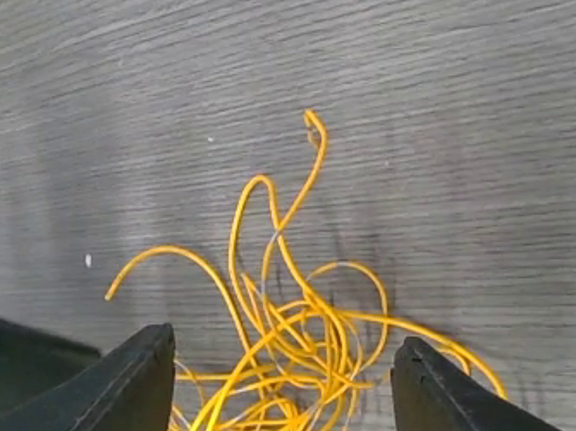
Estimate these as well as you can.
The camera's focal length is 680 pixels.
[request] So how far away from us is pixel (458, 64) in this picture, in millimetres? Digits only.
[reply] 203
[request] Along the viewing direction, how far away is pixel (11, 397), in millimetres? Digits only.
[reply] 249
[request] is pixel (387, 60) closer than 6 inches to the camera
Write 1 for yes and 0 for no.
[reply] 0
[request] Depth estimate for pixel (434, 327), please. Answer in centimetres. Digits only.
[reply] 21.1
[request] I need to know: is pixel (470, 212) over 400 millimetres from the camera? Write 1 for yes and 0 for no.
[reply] 0
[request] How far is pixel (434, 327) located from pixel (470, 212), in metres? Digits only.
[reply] 0.038
